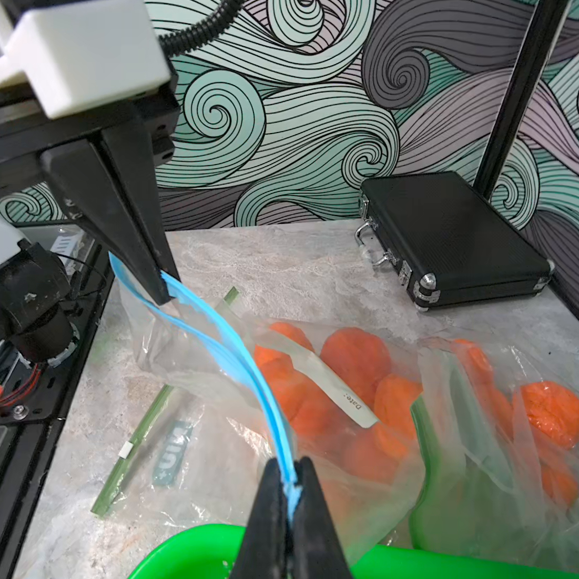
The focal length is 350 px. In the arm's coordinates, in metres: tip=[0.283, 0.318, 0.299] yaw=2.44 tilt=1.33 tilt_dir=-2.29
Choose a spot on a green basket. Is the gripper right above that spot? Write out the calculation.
Green basket: pixel (190, 563)
Going straight down, the gripper lands: below the picture
Gap right in the picture ≈ -0.058 m
Gap up in the picture ≈ 0.030 m
Picture right, in the arm's axes = (cos(yaw), sin(yaw)) = (cos(2.44), sin(2.44)) = (-0.764, 0.645)
Picture up, in the arm's axes = (-sin(yaw), cos(yaw)) = (-0.645, -0.764)
Move = gap right × picture right + gap up × picture up = -0.058 × (-0.764, 0.645) + 0.030 × (-0.645, -0.764) = (0.025, -0.060) m
Goal = tip + move = (0.283, 0.318) + (0.025, -0.060) = (0.308, 0.258) m
Distance to move = √(0.025² + (-0.060)²) = 0.065 m
Lined up (within 0.02 m)? 0.065 ≥ 0.02, so no
